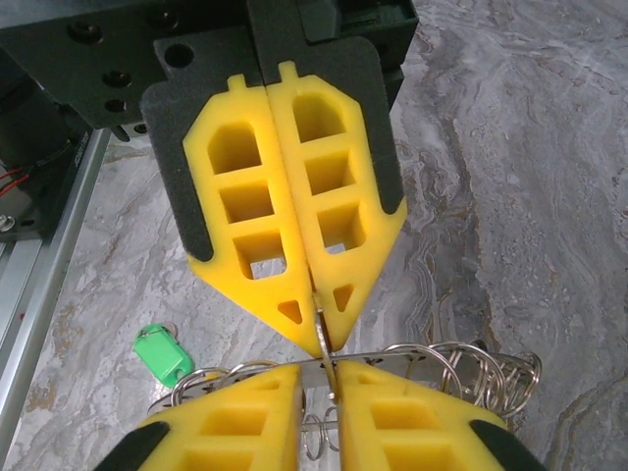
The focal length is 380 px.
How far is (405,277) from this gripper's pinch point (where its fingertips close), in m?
0.192

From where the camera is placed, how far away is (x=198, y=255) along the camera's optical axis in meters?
0.082

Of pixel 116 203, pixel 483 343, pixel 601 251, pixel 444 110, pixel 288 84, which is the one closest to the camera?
pixel 288 84

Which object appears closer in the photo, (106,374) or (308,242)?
(308,242)

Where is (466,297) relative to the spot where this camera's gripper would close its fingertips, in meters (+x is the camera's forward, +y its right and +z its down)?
(0.170, 0.103, 0.007)

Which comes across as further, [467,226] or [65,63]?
[467,226]

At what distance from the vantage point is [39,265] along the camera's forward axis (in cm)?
29.7

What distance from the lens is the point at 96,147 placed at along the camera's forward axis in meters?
0.373

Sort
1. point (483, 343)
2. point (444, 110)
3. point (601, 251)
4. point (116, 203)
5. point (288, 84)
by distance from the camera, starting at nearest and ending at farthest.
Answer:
point (288, 84)
point (483, 343)
point (601, 251)
point (116, 203)
point (444, 110)

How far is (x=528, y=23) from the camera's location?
0.462m

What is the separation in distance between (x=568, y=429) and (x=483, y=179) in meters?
0.192

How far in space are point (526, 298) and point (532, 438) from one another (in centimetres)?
8.8

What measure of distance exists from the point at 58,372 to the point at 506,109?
1.422 feet

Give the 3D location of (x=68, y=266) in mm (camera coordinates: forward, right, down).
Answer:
(297, -193, 24)

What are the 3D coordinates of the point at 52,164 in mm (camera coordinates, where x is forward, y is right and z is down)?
(345, -239, -65)

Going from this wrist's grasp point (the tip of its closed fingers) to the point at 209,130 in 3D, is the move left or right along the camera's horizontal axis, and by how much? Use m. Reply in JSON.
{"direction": "left", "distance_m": 0.023}

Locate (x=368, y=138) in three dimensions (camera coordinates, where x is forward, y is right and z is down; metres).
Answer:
(0.085, 0.012, -0.022)

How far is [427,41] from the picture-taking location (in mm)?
449

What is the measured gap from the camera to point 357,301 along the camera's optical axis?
8.9 cm

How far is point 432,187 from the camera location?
0.321 metres

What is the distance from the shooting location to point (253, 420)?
0.072 m

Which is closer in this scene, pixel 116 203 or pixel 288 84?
pixel 288 84

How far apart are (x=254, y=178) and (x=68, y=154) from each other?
35.4 cm

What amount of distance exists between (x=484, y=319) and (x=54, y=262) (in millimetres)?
323

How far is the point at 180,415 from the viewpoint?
6.7 centimetres

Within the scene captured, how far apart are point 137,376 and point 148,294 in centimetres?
5.8

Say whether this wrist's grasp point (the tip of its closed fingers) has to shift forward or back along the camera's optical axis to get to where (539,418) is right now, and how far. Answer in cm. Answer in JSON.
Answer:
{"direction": "forward", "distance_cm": 12.5}
